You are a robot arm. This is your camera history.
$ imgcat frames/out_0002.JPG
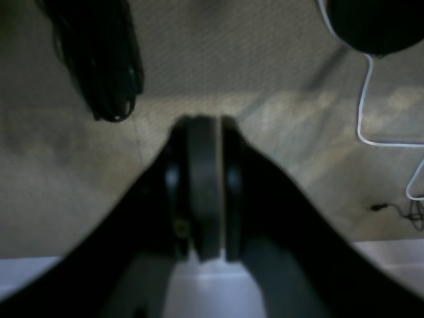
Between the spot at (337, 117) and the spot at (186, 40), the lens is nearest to the spot at (186, 40).
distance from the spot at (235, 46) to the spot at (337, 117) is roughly 16.3 centimeters
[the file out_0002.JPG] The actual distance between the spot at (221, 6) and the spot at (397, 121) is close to 27.6 centimeters.
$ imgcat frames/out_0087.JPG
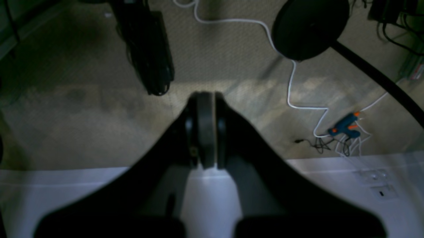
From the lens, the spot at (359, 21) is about 33.6 centimeters away.
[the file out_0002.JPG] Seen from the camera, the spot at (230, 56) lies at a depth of 36.2 centimeters.
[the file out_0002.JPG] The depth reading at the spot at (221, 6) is 32.6 centimeters.
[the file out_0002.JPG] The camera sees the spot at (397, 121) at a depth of 44.1 centimeters.
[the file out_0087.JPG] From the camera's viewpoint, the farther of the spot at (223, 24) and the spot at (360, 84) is the spot at (360, 84).
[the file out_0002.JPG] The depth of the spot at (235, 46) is 35.4 centimeters.
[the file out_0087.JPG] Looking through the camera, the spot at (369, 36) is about 35.7 centimeters away.
